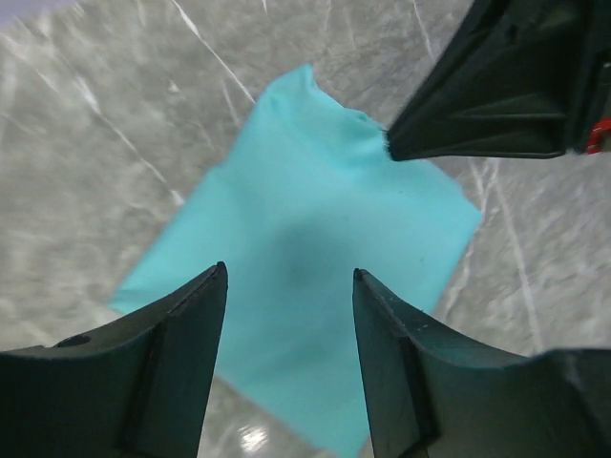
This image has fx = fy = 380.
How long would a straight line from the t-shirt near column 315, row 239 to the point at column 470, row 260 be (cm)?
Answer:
14.8cm
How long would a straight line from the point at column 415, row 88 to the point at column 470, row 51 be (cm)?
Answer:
20.1cm
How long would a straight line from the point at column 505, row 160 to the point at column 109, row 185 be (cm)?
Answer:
34.6cm
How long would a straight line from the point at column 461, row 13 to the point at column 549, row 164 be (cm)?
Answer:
17.4cm
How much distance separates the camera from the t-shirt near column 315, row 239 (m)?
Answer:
0.279m
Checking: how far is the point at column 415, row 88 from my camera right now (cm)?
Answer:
34.4cm
